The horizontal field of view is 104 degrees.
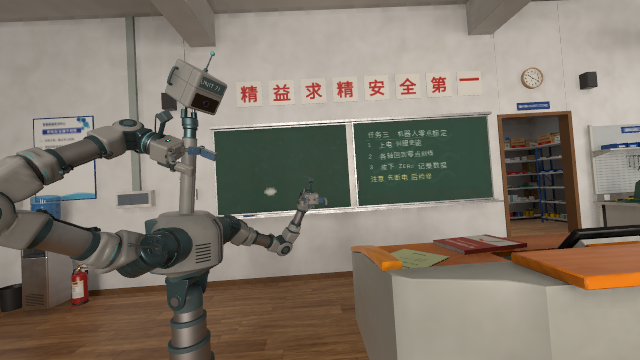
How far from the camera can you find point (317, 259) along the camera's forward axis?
11.521 feet

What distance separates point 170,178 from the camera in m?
3.481

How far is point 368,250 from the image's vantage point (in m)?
0.730

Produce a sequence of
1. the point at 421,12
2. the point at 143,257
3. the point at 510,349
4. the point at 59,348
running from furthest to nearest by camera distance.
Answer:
the point at 421,12, the point at 59,348, the point at 143,257, the point at 510,349

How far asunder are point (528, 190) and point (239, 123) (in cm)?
768.9

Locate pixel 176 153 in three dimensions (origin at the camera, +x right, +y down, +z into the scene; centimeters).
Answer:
(-38.3, -7.1, 67.6)

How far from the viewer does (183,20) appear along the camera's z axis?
9.797 feet

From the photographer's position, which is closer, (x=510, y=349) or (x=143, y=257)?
(x=510, y=349)

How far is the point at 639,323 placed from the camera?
0.426m

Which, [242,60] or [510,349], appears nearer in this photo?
[510,349]

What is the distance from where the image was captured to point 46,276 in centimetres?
301.9

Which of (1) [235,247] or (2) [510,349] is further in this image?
(1) [235,247]

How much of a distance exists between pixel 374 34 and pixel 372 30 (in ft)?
0.212

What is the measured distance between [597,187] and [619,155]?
1.896ft

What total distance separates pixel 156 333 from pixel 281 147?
7.951ft

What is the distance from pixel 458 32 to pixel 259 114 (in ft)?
10.205

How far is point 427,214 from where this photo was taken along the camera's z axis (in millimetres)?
3579

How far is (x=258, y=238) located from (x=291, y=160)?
2.319m

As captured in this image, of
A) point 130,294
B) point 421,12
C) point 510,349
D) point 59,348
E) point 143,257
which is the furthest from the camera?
point 421,12

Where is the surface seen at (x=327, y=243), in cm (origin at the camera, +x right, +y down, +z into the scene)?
(10.4, 88.3, 352.2)

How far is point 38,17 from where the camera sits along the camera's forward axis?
3430 mm

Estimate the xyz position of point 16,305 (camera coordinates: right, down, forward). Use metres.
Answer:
(-3.732, 1.543, 3.114)

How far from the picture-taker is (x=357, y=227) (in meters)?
3.542
